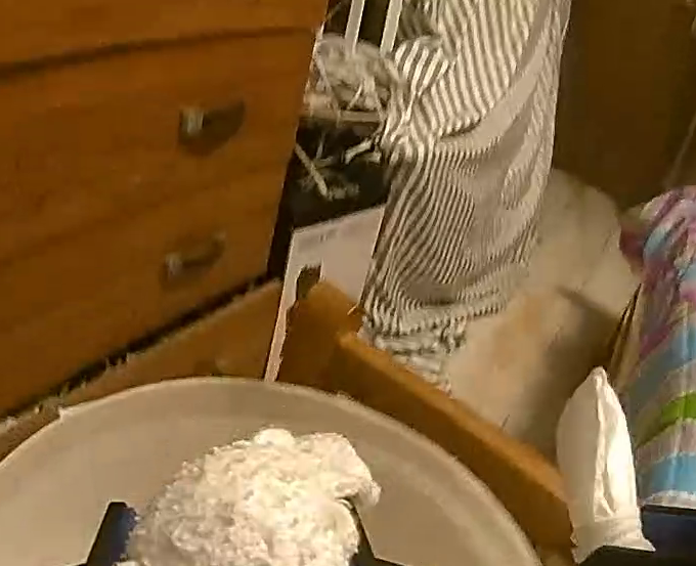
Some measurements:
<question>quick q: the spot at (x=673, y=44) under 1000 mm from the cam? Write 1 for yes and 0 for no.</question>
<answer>0</answer>
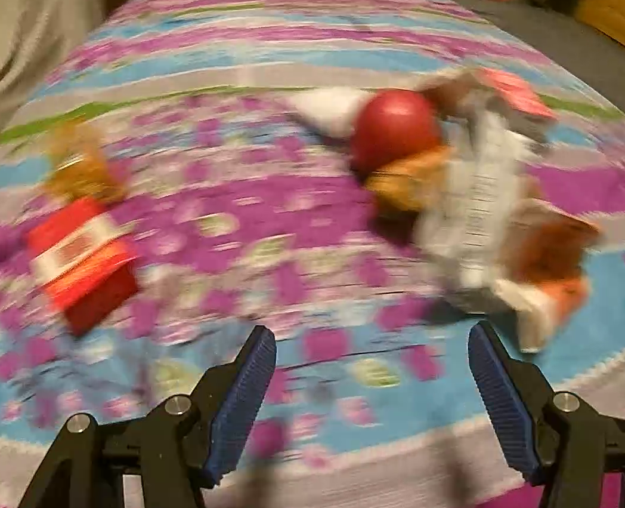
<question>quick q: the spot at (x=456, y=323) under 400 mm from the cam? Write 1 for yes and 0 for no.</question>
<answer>1</answer>
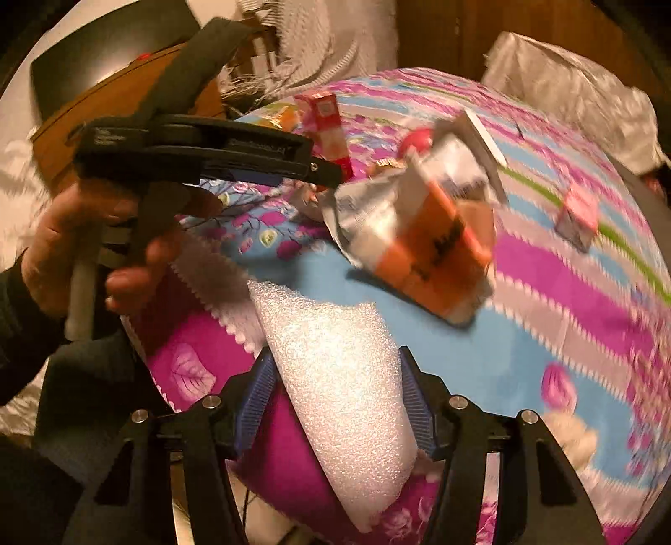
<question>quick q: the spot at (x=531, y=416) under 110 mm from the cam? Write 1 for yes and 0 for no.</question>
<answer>1</answer>
